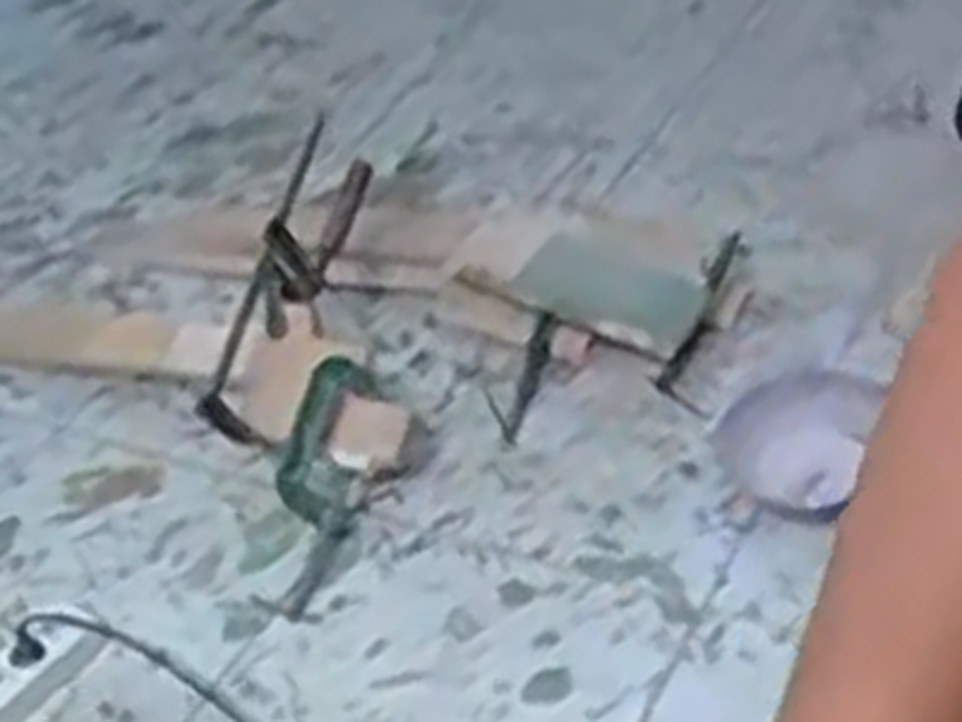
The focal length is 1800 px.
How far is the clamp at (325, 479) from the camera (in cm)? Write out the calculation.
Endpoints: (327, 355), (298, 615)
True span ~ 26.5 cm
Span in the image = sqrt((327 - 298)**2 + (615 - 355)**2) = 262 px
Depth = focal length * true span / span in the image = 1800 * 26.5 / 262 = 182.1 cm
